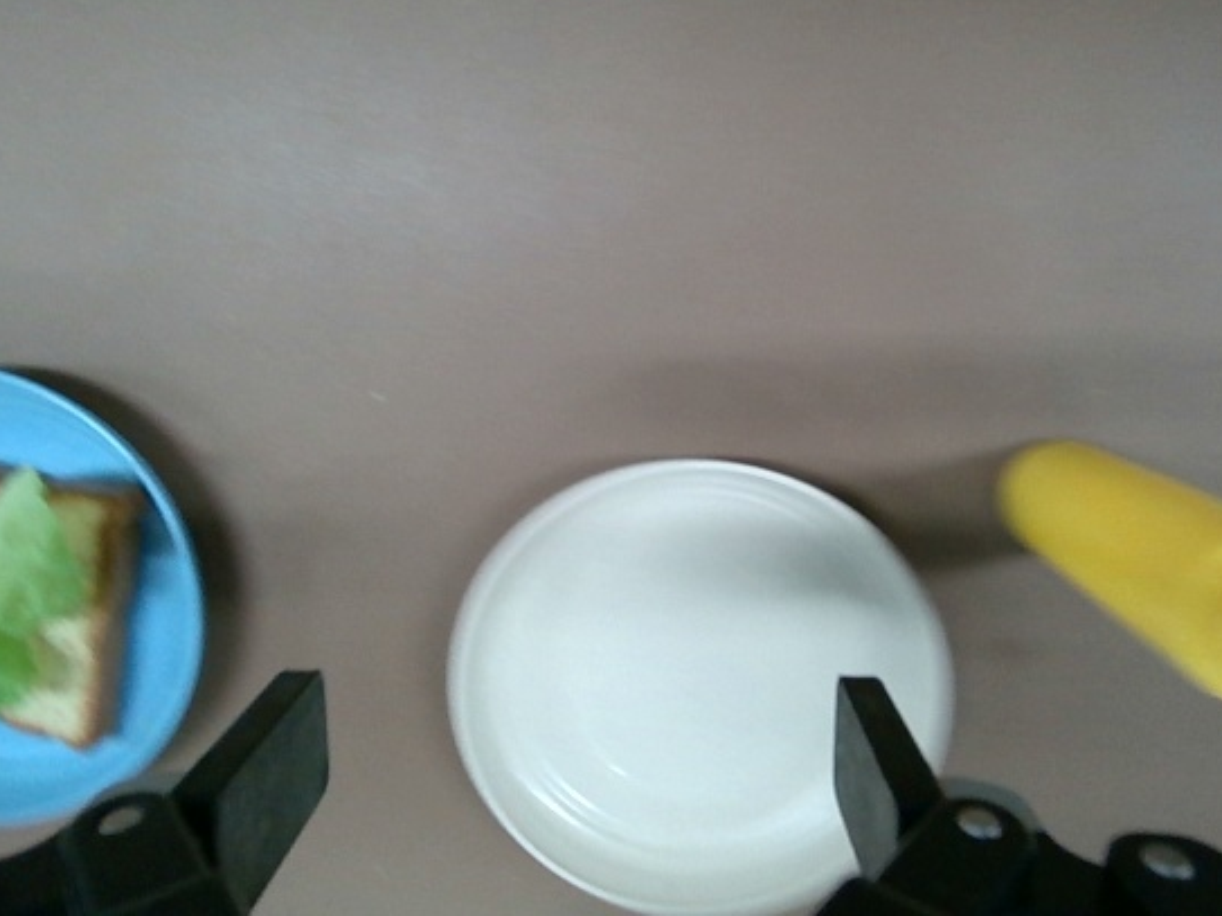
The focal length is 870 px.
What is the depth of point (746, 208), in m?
0.346
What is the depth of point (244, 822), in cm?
11.9
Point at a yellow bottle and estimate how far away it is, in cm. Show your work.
Pixel: (1182, 581)
Opposite edges: (1158, 651), (1220, 501)
Size in the image = sqrt((1220 - 1158)^2 + (651 - 501)^2) = 162 px
Actual size: about 4.7 cm
Depth = focal length * actual size / size in the image = 870 * 4.7 / 162 = 25.2 cm
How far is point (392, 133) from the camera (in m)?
0.347
